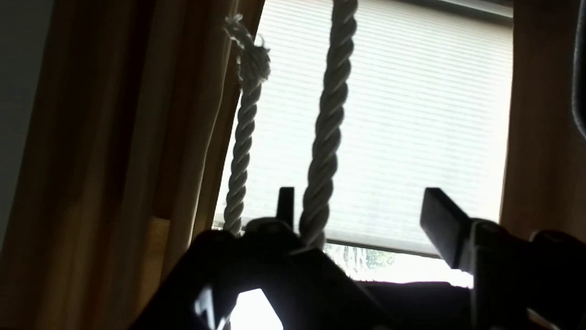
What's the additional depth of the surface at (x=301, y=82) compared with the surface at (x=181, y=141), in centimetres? Approximately 22.6cm.
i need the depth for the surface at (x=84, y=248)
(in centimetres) The depth is 82.4cm.
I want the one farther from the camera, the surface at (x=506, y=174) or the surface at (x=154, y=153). The surface at (x=506, y=174) is farther.
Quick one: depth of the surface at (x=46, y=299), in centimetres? Roughly 80.5cm.
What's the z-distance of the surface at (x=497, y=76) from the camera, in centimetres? 120.1cm, roughly.
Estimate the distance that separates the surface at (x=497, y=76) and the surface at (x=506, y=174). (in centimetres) Straight line: 40.0cm.
